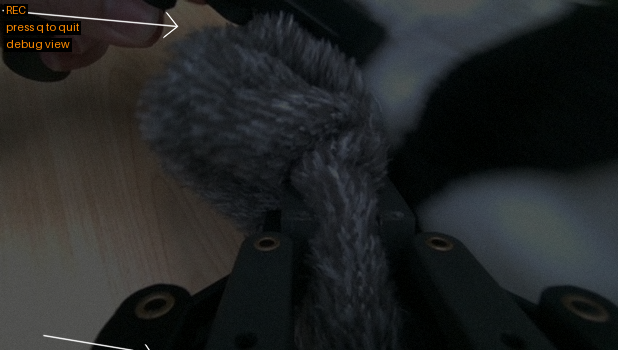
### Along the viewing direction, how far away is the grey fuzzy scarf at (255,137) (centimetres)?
8.4 centimeters.

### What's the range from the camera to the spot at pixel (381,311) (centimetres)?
6.6 centimeters.

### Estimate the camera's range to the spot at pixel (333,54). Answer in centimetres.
8.1 centimeters.

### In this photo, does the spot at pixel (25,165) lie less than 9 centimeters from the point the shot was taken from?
No.

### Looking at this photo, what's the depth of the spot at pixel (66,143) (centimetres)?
17.6 centimeters.

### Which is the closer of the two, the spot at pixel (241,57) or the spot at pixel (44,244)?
The spot at pixel (241,57).

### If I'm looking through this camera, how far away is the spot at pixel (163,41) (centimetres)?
21.2 centimeters.

